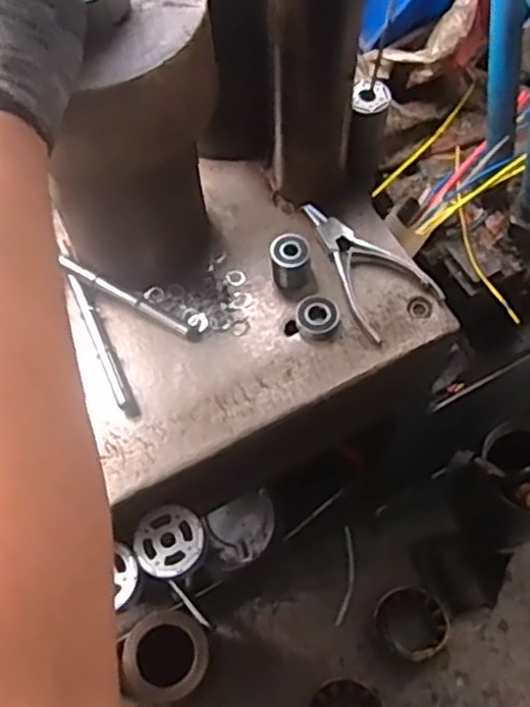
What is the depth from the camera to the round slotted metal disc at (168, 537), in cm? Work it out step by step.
Opposite edges: (169, 504), (169, 579)
Physical span parallel to the image plane ~ 5.6 cm
Span in pixels = 579 - 504 = 75 px
Focal length ~ 710 px
Depth = focal length * physical span / span in pixels = 710 * 5.6 / 75 = 53.0 cm
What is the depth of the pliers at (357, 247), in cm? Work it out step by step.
Opposite edges: (301, 208), (443, 299)
Physical span parallel to the image plane ~ 13.9 cm
Span in pixels = sqrt((443 - 301)**2 + (299 - 208)**2) = 169 px
Depth = focal length * physical span / span in pixels = 710 * 13.9 / 169 = 58.4 cm
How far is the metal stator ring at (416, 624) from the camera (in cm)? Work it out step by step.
Opposite edges: (374, 623), (450, 623)
Physical span parallel to the image plane ~ 9.1 cm
Span in pixels = 450 - 374 = 76 px
Depth = focal length * physical span / span in pixels = 710 * 9.1 / 76 = 85.0 cm
